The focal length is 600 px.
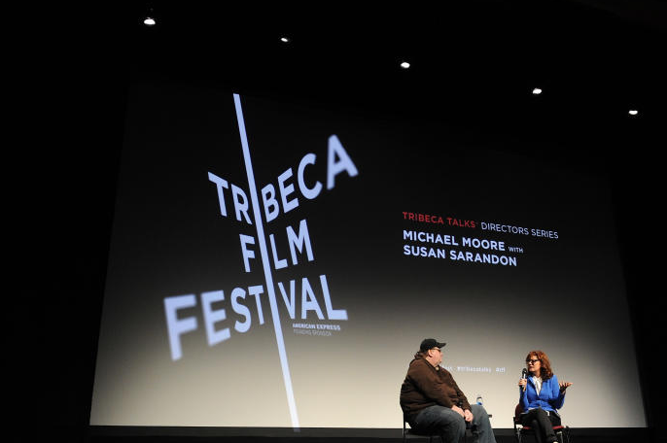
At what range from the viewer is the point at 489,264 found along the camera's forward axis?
519 cm

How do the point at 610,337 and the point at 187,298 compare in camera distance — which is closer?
the point at 187,298

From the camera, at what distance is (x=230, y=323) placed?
4.27m

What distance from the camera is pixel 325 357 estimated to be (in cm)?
448

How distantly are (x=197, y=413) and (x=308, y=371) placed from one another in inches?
32.9

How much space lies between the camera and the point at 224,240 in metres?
4.42

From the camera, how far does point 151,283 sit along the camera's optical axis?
4167 millimetres

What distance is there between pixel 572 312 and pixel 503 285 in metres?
0.78

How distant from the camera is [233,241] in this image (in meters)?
4.44

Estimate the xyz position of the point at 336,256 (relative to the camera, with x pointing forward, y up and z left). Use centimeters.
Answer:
(470, -28, -3)

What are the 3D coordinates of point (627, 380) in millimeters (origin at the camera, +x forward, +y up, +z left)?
(5496, -1465, -2709)

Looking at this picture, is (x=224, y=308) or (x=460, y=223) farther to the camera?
(x=460, y=223)

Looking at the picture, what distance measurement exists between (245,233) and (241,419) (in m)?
1.32

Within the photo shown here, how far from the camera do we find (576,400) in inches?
204

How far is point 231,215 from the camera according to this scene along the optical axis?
14.7 feet

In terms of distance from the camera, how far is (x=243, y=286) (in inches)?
172

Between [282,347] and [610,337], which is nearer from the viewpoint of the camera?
[282,347]

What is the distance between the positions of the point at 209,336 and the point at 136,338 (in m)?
0.48

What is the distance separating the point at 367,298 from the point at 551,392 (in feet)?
4.92

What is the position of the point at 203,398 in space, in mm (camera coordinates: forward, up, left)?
(4078, -1204, 880)

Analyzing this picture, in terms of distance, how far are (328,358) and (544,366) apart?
5.05 ft
